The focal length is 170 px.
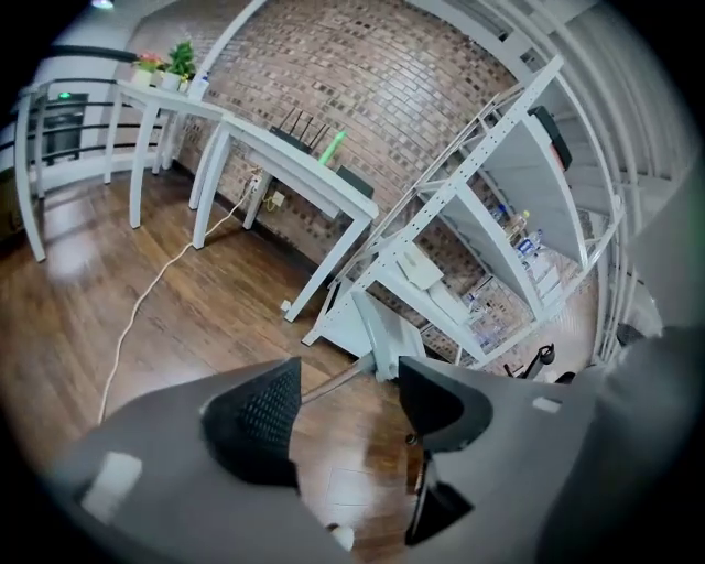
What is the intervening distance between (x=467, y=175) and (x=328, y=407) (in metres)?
1.069

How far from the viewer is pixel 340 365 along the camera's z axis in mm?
893

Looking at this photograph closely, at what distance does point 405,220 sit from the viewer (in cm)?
106.9

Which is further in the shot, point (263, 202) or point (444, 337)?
point (444, 337)

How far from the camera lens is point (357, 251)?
46.51 inches

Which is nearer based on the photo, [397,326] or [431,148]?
[431,148]

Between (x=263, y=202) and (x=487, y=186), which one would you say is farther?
(x=263, y=202)

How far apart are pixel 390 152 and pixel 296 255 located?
39.14 inches

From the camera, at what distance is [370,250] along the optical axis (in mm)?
1092

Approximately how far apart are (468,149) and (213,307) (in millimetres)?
1657

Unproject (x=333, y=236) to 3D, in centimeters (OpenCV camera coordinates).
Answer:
(-14.3, -31.6, 118.6)

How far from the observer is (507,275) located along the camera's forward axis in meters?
0.707

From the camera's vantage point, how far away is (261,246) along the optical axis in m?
1.176

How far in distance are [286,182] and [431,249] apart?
3.324 ft

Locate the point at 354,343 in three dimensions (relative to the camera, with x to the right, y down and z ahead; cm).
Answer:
(0.7, 33.5, 84.0)

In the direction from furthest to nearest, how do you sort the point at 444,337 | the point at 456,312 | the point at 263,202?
the point at 444,337, the point at 263,202, the point at 456,312

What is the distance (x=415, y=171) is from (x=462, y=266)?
2.548 feet

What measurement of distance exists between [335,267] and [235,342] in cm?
85.3

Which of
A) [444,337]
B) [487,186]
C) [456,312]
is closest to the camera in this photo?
[456,312]

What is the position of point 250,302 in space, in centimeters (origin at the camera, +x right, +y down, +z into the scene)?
(-54.8, 12.3, 80.9)

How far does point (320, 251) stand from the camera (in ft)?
4.123

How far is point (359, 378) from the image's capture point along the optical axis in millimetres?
897

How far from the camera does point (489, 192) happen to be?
880mm
